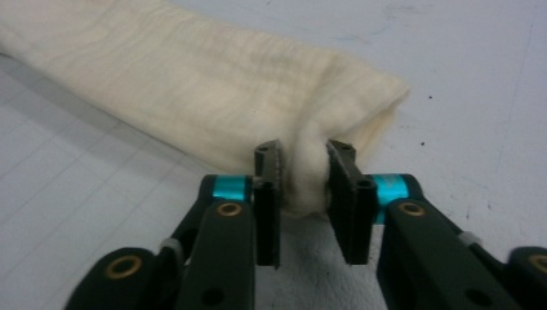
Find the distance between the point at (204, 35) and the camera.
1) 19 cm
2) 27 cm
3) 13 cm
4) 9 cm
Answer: 3)
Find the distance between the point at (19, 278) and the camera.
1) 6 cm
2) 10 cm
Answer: 2)
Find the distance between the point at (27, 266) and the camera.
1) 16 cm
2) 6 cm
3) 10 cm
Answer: 3)
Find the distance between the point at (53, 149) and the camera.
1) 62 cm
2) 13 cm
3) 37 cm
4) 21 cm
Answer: 2)
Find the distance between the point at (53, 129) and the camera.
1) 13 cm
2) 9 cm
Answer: 1)
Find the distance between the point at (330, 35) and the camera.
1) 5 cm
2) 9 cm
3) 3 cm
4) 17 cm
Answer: 4)
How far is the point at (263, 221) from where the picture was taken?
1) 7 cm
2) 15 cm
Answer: 1)
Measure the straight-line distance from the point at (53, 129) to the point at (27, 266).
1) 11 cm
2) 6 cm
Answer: 2)
